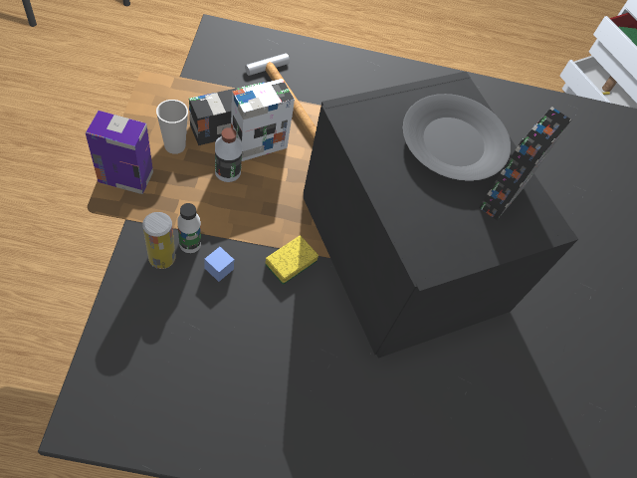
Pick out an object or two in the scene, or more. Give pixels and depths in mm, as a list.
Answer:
- block (219, 264): 1261 mm

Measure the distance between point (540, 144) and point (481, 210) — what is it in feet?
0.600

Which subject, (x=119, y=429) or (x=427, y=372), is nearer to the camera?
(x=119, y=429)

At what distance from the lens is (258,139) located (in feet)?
4.614

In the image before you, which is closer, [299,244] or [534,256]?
[534,256]

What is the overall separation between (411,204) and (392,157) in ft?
0.328

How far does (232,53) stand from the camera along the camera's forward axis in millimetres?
1616

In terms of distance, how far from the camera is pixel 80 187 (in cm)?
219.4

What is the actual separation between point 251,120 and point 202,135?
0.148 meters

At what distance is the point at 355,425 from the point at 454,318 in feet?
0.891

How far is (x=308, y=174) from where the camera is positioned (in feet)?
4.411

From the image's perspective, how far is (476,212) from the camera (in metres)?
1.092

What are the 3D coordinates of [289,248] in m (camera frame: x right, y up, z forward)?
(-0.060, -0.019, 1.316)

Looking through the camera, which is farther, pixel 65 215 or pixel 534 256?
pixel 65 215

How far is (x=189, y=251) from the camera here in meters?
1.305

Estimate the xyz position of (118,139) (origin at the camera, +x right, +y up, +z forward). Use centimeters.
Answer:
(-38.2, 19.0, 123.2)

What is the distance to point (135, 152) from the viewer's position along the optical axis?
1.245 metres

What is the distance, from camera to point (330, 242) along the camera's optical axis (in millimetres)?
1321
